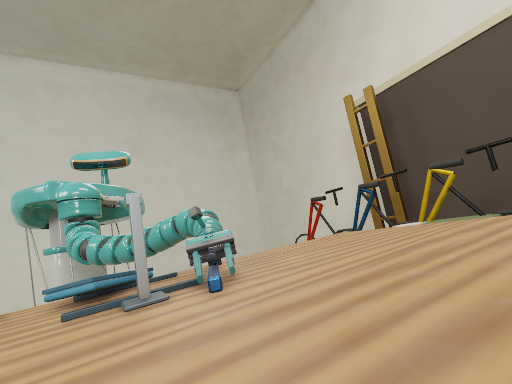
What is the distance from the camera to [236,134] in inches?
251.34

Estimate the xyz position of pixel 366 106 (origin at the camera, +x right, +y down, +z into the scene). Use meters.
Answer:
(1.410, -1.091, 3.205)

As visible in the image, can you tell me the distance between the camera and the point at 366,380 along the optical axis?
0.14 meters

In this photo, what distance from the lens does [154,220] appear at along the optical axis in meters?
4.93

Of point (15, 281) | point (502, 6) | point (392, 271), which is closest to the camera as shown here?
point (392, 271)

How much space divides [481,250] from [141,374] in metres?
0.47

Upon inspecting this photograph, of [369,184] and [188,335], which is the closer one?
[188,335]

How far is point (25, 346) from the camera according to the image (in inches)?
12.36

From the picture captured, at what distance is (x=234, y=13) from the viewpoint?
429.5cm

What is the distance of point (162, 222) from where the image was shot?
2.601 feet

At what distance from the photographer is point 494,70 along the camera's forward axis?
8.043 ft

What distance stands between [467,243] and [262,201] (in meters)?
5.65

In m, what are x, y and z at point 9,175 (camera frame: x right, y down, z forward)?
(-3.899, -0.261, 3.973)

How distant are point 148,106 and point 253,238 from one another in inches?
147.35

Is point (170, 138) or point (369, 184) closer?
point (369, 184)

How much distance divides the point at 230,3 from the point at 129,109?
2.79 metres

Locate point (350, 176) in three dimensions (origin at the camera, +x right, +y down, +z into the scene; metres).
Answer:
(1.486, -0.244, 3.951)

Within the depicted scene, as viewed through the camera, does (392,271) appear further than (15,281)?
No

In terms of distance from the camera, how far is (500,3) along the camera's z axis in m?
2.40

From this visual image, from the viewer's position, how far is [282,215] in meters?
5.47

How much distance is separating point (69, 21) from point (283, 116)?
386.3 cm

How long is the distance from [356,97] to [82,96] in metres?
4.91

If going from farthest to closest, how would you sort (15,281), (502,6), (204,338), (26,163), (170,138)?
(170,138) → (26,163) → (15,281) → (502,6) → (204,338)
